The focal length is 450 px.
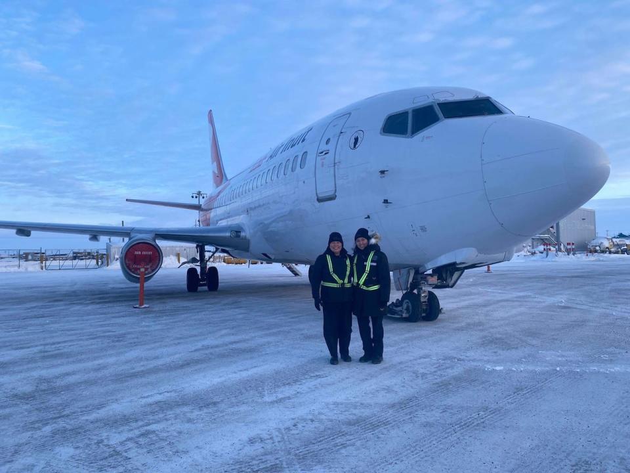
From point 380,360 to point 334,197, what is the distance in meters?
3.72

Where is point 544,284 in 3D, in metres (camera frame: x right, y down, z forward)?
(7.61, 1.60, 14.80)

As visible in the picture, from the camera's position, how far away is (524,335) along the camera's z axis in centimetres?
630

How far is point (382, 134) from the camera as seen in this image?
7188 mm

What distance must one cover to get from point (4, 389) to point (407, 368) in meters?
3.86

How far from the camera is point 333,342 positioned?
4.89 m

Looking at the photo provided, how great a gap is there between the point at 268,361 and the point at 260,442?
2108mm

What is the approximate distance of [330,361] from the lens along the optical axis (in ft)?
15.9

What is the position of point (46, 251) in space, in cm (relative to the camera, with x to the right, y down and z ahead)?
(-3130, 180, 5206)

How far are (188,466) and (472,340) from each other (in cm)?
440

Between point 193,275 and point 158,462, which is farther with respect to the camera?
point 193,275

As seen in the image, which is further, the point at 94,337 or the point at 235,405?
the point at 94,337

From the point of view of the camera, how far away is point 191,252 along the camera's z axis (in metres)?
53.6

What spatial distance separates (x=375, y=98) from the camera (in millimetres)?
8188

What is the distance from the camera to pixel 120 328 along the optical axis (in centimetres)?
750

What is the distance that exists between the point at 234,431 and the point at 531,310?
7605 millimetres

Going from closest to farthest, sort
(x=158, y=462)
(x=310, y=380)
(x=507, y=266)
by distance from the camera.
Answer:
(x=158, y=462)
(x=310, y=380)
(x=507, y=266)

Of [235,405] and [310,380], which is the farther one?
[310,380]

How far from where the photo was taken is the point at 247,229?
41.8 feet

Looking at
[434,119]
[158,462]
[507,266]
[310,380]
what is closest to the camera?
[158,462]

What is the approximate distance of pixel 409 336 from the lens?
6266 mm

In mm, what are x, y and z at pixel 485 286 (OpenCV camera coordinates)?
(5562, 1640, 14562)

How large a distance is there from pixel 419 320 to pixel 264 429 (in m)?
4.94
